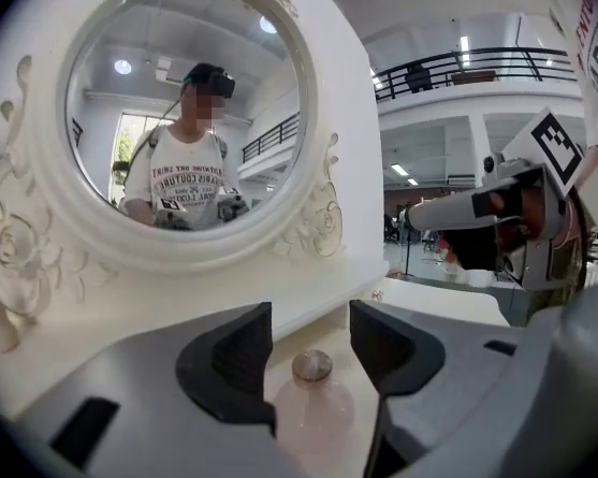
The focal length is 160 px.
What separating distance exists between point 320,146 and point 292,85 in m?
0.181

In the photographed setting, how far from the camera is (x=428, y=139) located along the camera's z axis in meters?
2.287

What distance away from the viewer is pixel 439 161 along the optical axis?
10.082ft

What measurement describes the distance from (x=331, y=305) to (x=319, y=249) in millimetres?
163

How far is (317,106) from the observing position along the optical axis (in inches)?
12.00

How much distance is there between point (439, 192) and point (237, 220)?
560.5 cm

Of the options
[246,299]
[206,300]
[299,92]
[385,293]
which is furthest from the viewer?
[385,293]

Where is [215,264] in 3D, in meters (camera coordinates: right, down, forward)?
(-0.117, 0.037, 0.216)

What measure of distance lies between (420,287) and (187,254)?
57.8 centimetres

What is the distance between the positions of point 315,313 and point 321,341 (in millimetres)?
114

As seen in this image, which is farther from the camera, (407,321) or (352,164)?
(352,164)

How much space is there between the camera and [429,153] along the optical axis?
2866mm

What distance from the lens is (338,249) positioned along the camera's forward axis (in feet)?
1.398

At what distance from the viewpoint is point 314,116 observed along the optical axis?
0.310 metres

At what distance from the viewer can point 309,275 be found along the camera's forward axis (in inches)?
14.04

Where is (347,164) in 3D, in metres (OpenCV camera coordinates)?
(0.145, -0.224, 0.447)

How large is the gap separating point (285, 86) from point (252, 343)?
0.462 m

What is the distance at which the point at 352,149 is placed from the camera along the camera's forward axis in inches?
18.52

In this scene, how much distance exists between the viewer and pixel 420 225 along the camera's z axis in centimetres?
12.5

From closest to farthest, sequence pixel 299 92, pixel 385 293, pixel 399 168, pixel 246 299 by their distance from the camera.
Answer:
1. pixel 246 299
2. pixel 299 92
3. pixel 385 293
4. pixel 399 168

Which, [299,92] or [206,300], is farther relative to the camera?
[299,92]

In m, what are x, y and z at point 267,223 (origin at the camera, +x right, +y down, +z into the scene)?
(-0.052, -0.025, 0.266)

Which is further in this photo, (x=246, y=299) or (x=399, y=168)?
(x=399, y=168)
